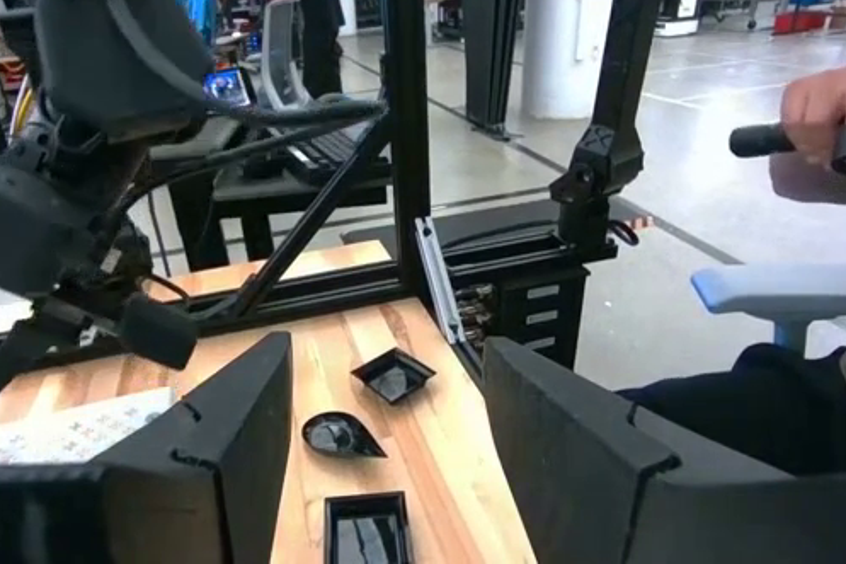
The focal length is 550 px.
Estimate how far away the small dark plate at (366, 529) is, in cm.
41.2
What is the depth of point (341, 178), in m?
0.625
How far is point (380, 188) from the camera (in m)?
0.944
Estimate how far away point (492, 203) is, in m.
2.982
